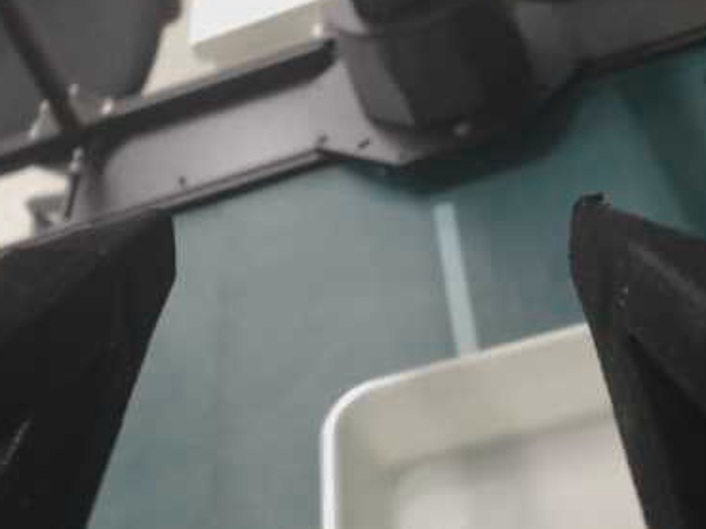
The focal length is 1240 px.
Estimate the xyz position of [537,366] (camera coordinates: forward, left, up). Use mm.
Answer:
(596, -89, -49)

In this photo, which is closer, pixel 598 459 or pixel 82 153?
pixel 598 459

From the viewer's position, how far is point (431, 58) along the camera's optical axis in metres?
0.786

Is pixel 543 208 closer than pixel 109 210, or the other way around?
pixel 543 208

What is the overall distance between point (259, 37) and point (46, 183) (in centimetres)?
29.1

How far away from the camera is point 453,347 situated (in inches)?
26.38

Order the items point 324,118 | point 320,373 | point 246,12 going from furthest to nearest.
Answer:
point 246,12
point 324,118
point 320,373

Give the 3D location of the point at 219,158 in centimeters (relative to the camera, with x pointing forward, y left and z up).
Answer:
(90.8, 9.8, 7.8)

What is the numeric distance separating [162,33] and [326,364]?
113.7 centimetres

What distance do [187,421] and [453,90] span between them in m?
0.274

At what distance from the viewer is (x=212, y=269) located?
2.628 ft

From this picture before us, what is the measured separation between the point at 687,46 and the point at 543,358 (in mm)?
310

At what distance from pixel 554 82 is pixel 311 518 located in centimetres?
34.2

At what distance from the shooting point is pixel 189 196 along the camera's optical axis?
86.6cm

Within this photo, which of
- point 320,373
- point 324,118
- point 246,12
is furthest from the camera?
point 246,12

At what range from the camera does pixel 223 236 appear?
82.5cm

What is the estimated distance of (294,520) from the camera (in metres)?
0.617

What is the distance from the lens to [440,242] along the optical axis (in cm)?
74.3

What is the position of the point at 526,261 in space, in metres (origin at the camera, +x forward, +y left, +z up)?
(0.704, -0.099, 0.001)

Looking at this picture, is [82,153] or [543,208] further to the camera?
[82,153]

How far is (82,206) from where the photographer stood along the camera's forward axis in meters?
0.928

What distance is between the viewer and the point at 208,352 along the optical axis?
0.740m

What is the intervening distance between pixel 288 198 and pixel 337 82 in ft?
0.360
